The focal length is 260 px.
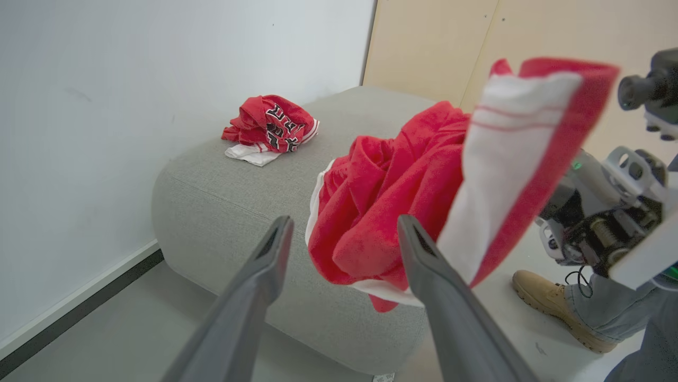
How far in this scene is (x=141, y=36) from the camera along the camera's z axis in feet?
1.524

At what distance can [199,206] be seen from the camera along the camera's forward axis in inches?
16.79

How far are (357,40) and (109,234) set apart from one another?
1.360 meters

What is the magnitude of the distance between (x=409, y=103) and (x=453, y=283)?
93.1 cm

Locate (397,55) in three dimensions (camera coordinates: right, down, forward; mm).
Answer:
(331, -827, 1448)

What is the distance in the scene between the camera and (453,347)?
0.062 meters

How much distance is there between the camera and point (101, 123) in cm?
45.6

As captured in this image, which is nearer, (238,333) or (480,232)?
(238,333)

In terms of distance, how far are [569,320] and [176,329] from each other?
97.8cm

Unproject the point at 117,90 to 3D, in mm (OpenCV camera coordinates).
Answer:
(-410, -206, 462)

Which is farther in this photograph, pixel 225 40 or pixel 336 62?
pixel 336 62

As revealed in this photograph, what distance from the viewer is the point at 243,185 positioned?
0.430 m

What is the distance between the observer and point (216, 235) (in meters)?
0.419

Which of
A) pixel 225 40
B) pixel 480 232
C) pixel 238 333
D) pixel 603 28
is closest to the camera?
pixel 238 333

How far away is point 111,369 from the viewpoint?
465 millimetres

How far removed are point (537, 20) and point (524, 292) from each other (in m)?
1.253

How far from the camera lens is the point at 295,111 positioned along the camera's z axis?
0.483 m

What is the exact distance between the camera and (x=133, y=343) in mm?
510

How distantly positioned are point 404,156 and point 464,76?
1.542 meters

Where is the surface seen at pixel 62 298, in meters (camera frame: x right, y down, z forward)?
(-0.550, 0.191, 0.484)

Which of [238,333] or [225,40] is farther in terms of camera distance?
[225,40]

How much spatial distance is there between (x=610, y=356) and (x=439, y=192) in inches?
36.64

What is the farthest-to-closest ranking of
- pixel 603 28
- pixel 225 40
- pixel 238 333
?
pixel 603 28
pixel 225 40
pixel 238 333
